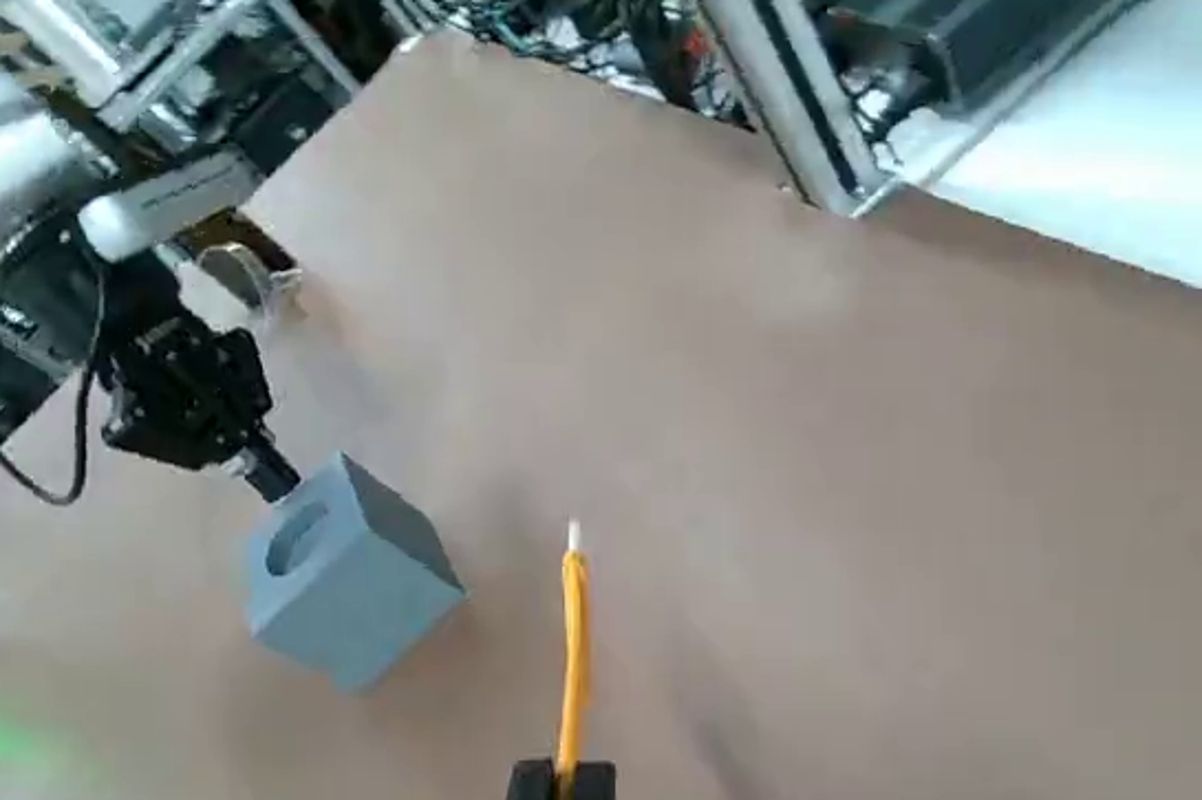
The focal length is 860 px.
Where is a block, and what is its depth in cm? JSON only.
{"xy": [353, 578], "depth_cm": 46.1}
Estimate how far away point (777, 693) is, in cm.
35.2
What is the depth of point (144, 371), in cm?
45.4
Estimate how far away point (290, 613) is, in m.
0.454
